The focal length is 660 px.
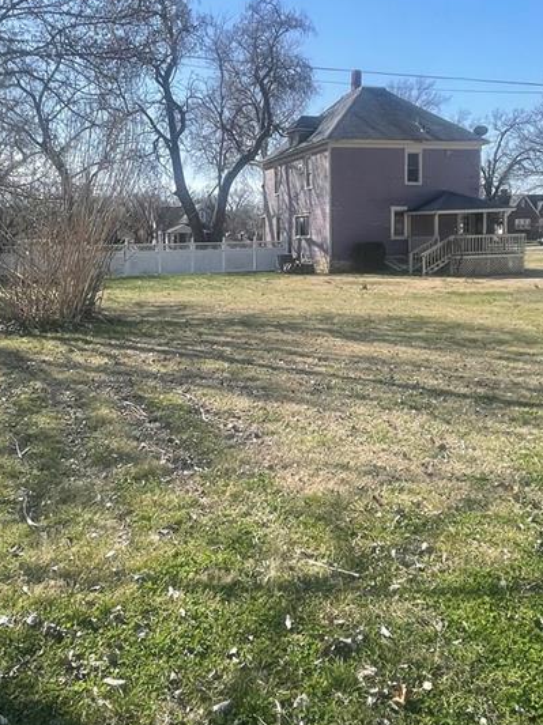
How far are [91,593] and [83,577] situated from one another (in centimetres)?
15

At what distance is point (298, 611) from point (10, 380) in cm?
500

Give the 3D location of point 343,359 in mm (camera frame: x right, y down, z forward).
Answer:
(870, -46, 8188)

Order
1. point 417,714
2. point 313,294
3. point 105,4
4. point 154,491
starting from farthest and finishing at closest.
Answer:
1. point 313,294
2. point 105,4
3. point 154,491
4. point 417,714

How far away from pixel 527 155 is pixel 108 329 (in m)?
60.4

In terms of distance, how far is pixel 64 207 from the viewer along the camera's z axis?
32.9 ft

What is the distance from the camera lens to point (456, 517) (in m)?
3.70

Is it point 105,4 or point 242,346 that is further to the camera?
point 105,4

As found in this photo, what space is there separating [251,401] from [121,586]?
330cm

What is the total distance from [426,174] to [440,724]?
1191 inches

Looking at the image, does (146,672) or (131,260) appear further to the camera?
(131,260)

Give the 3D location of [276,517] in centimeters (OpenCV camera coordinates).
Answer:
(2, 83, 365)

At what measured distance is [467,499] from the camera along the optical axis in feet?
12.9

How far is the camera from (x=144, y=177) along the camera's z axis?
11477mm

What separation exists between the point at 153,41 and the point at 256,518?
10.5 metres

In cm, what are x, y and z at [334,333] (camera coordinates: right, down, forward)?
(96, -46, 1041)

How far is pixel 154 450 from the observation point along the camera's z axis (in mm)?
4731

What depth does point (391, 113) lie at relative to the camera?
1203 inches

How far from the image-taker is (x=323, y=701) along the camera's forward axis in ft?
7.55

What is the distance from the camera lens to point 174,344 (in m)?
9.30

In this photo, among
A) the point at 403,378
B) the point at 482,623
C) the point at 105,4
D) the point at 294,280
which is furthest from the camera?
the point at 294,280

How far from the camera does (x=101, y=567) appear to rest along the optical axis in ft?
10.1

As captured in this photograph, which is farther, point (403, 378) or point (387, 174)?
point (387, 174)
